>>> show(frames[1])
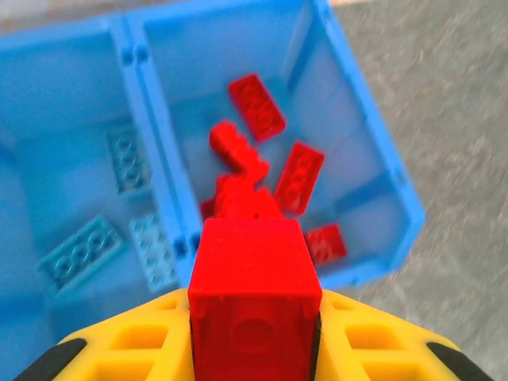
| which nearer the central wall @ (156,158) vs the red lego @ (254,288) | the red lego |
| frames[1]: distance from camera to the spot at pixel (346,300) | 8 cm |
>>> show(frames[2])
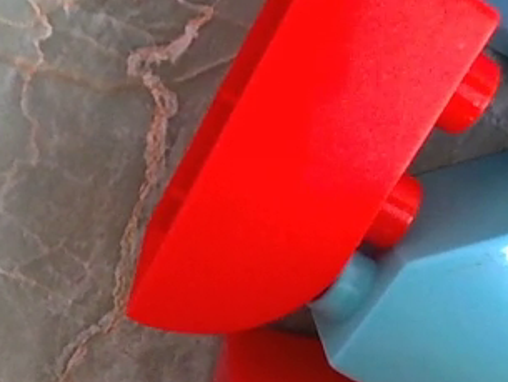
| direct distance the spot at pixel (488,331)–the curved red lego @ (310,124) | 3 cm |
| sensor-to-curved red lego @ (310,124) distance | 7 cm |
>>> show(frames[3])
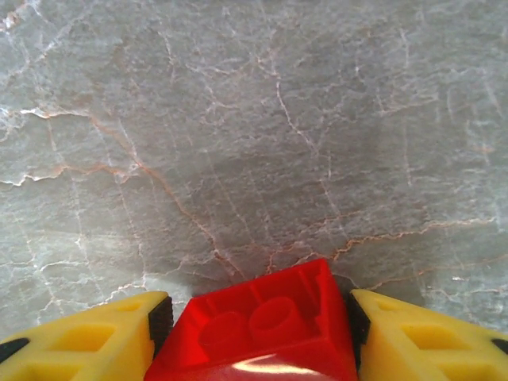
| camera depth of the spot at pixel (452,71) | 7 cm |
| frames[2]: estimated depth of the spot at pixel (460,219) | 8 cm |
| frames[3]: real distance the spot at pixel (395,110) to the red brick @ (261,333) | 6 cm |
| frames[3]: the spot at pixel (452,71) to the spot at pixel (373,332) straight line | 6 cm |
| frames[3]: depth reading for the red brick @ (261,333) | 7 cm |
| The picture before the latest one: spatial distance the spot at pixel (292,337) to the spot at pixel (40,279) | 4 cm |
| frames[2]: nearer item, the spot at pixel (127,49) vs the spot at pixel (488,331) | the spot at pixel (488,331) |
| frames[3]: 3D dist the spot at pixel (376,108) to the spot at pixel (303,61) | 2 cm |
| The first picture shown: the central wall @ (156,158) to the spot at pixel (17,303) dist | 16 cm |
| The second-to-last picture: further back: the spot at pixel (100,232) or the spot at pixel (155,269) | the spot at pixel (100,232) |
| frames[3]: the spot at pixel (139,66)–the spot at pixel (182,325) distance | 7 cm |
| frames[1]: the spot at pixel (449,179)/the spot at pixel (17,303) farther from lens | the spot at pixel (449,179) |
